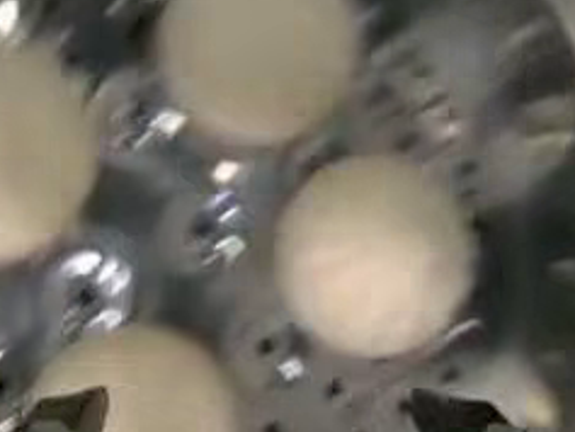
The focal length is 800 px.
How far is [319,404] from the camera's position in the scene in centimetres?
31.1

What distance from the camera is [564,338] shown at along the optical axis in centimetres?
28.4

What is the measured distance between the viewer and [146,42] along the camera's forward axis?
309 millimetres

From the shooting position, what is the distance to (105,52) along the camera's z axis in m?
0.304

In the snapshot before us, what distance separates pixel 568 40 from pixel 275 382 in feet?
0.531

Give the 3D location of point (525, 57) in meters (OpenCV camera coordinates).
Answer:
(0.087, -0.058, 0.300)

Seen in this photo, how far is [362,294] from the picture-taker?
27.4 centimetres

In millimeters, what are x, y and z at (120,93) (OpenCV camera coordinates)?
(-65, -47, 303)

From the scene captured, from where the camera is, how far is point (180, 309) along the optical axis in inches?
11.82

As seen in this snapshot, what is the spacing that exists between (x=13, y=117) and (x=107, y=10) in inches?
3.00

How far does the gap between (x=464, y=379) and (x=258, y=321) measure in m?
0.082

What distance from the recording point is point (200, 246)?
30.5 cm

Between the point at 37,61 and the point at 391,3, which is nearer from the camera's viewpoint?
the point at 37,61

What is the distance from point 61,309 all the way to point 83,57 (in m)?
0.097

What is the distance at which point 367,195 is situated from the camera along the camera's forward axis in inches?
11.05

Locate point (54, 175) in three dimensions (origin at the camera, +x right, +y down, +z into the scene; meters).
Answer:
(-0.078, -0.013, 0.259)

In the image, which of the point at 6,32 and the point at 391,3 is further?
the point at 391,3

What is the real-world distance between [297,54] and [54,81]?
8.8 cm

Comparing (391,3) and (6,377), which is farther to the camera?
(391,3)

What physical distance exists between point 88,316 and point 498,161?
0.167 metres

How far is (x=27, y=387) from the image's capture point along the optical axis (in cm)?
27.8
